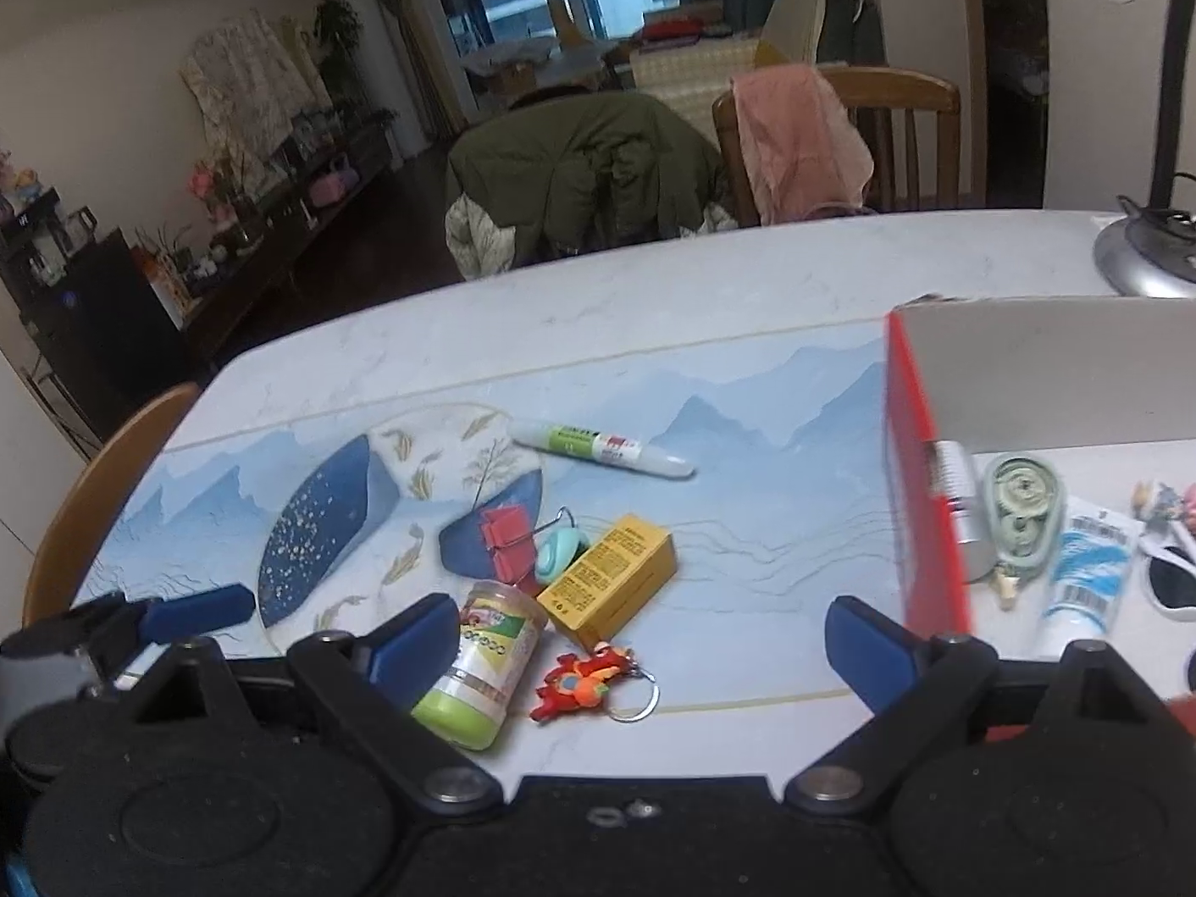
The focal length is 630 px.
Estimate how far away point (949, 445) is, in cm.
31.3
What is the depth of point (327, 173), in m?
3.322
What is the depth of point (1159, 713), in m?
0.060
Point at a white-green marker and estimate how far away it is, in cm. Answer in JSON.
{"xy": [623, 452], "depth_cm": 40.6}
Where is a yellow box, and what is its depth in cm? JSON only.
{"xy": [600, 594], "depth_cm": 31.6}
